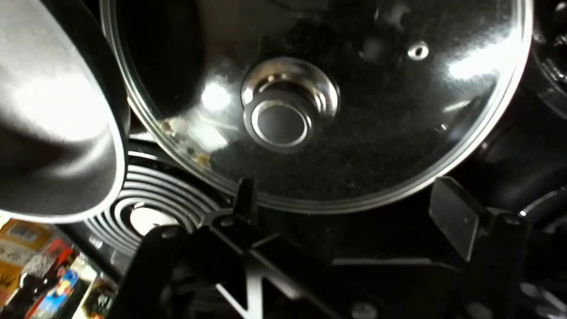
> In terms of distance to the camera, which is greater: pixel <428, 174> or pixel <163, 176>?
Pixel <163, 176>.
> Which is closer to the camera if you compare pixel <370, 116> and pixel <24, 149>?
Pixel <370, 116>.
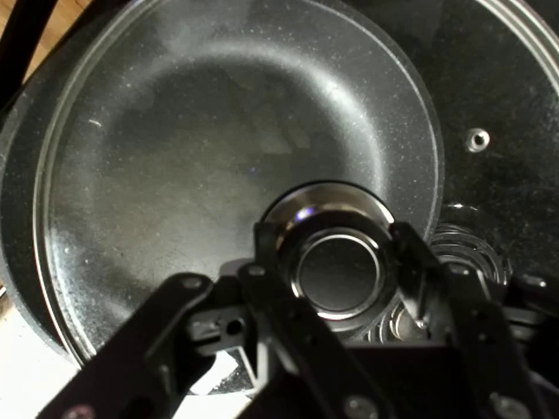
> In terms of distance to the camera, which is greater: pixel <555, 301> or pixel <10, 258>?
Pixel <10, 258>.
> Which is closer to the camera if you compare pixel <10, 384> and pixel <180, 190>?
Pixel <180, 190>.
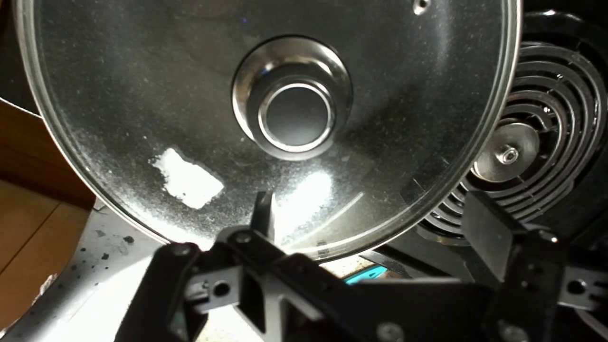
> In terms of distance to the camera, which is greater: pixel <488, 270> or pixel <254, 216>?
Pixel <488, 270>.
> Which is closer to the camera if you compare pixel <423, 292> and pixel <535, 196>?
Pixel <423, 292>.
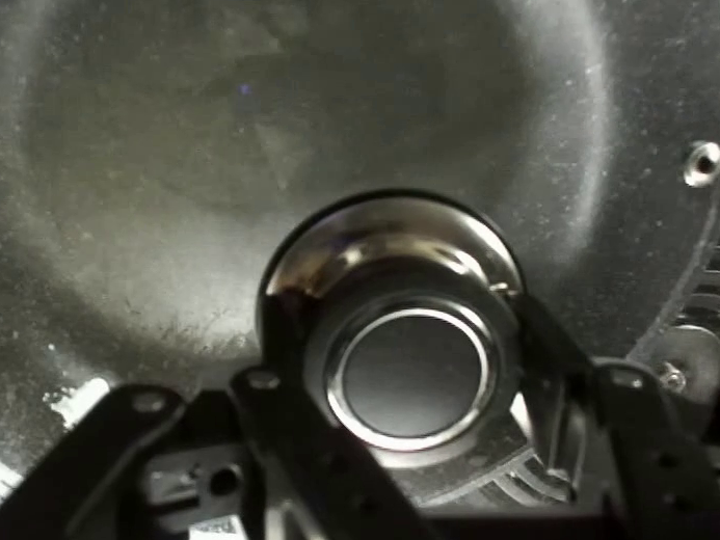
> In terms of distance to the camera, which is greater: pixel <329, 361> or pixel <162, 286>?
Pixel <162, 286>.
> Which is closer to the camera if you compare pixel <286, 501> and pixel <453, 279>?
Pixel <286, 501>.
